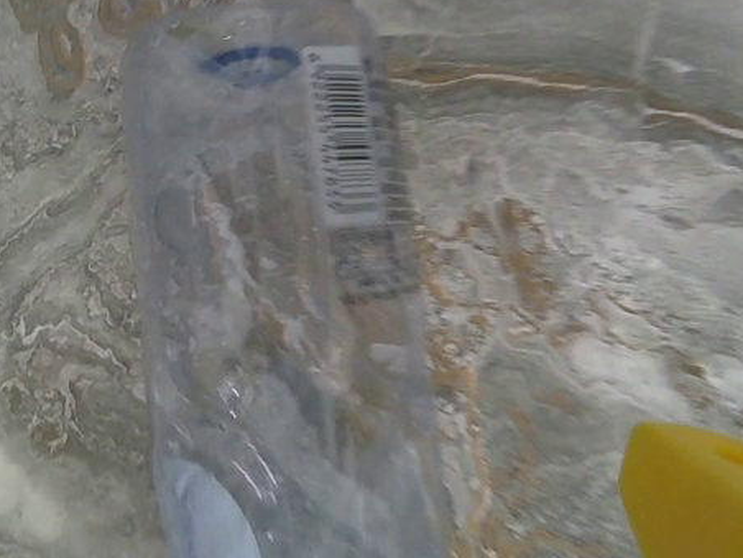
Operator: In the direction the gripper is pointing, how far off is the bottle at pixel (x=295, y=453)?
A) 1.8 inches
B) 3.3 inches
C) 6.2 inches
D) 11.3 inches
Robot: A)
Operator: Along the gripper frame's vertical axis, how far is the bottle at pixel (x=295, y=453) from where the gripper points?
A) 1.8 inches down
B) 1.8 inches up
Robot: A)
